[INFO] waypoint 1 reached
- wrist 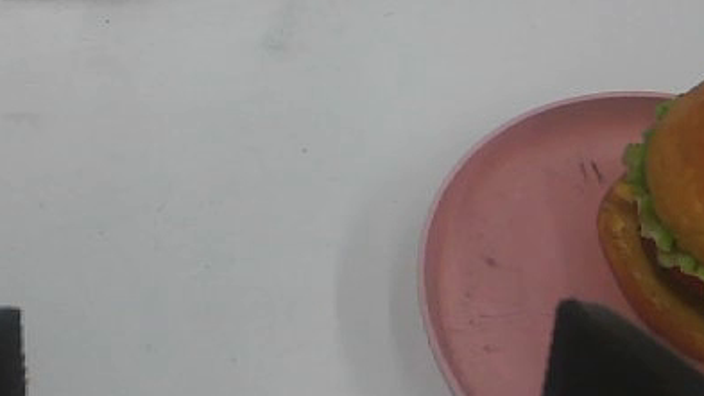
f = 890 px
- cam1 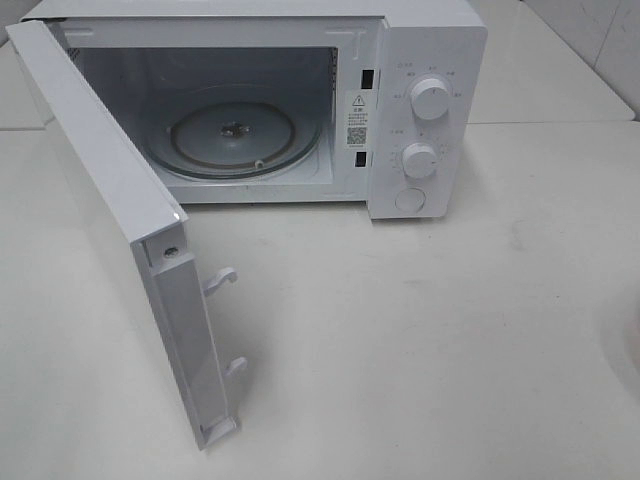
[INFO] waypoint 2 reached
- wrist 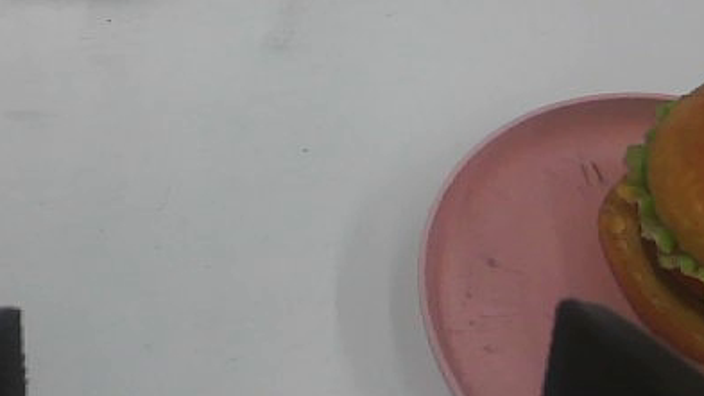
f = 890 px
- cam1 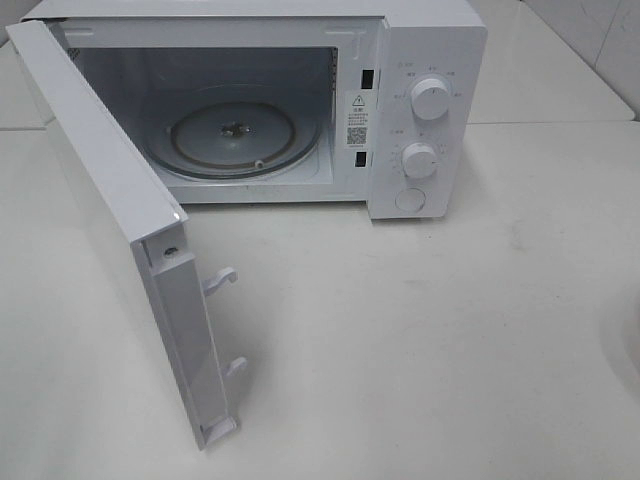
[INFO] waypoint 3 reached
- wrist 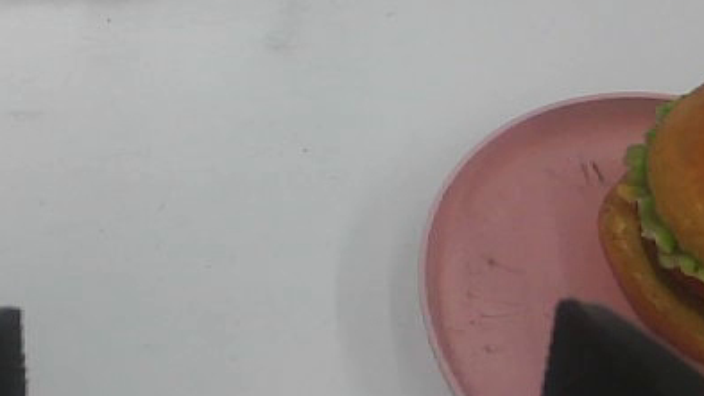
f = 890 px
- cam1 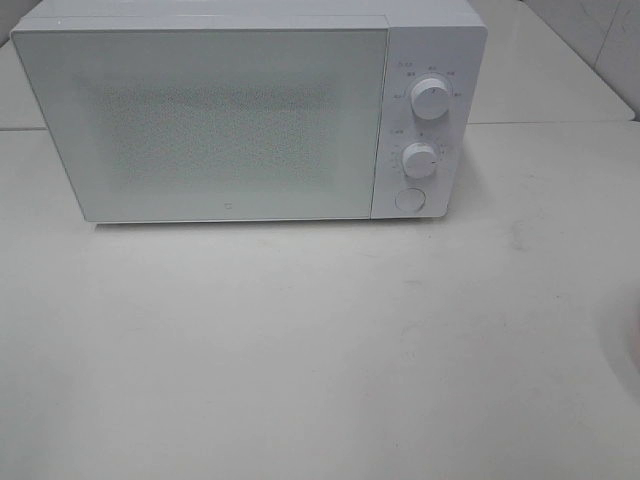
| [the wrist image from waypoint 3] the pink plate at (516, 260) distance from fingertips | 298 mm. |
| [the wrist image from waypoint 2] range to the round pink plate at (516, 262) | 399 mm. |
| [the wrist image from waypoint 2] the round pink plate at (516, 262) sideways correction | Right 109 mm. |
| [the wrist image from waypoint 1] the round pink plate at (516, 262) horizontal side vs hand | Right. |
